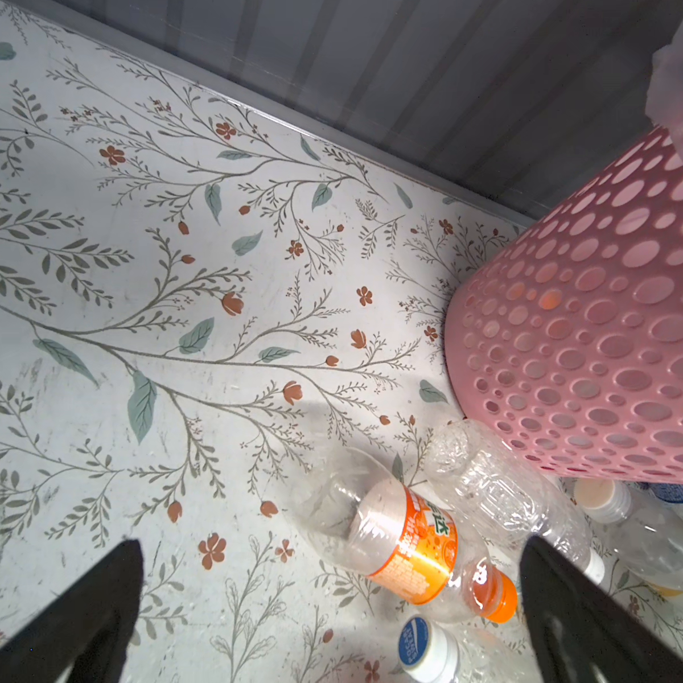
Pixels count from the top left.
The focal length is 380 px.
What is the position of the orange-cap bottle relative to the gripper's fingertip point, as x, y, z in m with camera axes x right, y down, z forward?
(0.023, 0.046, 0.124)
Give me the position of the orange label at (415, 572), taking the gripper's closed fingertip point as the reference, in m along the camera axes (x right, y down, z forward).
(0.050, 0.075, 0.130)
